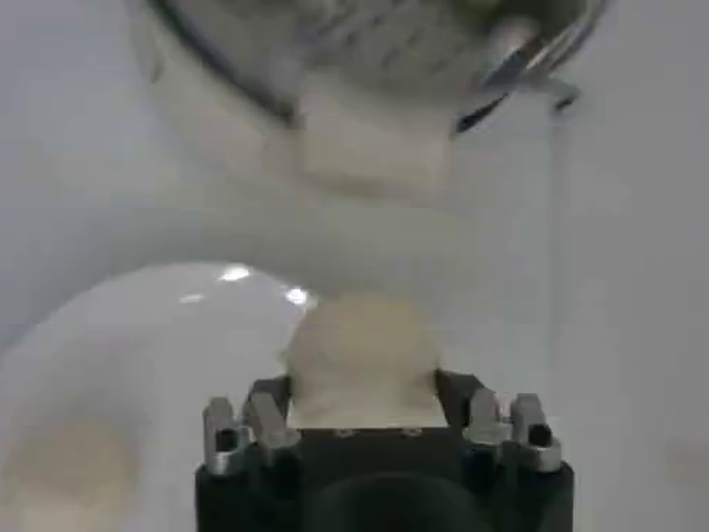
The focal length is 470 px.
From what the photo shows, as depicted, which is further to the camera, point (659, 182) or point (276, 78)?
point (659, 182)

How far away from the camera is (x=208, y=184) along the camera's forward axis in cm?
38.5

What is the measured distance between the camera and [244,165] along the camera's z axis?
0.362 metres

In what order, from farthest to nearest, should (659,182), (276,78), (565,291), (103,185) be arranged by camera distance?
(565,291), (659,182), (103,185), (276,78)

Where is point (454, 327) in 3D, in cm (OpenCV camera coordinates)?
(9.5, 5.9, 45.1)

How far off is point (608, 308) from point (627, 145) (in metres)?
0.156

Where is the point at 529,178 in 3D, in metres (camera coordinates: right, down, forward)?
(0.187, -0.093, 0.508)

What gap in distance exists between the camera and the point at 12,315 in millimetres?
322

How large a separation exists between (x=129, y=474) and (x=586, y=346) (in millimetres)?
417

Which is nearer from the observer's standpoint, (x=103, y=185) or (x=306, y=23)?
(x=306, y=23)

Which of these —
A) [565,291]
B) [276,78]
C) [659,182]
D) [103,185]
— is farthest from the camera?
[565,291]

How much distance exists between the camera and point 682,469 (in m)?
0.364

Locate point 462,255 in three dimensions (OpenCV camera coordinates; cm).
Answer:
(10.6, -1.0, 46.5)

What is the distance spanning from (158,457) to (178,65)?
0.898 ft

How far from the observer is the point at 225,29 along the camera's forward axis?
8.86 inches

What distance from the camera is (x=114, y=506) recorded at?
32.4cm

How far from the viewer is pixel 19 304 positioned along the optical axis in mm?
325

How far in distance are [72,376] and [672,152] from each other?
510 millimetres

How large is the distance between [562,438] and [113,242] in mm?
454

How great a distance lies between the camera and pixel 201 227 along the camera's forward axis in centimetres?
37.8

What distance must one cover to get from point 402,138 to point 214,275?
7.47 inches

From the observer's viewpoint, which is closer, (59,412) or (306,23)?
(306,23)

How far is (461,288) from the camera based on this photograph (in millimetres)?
460
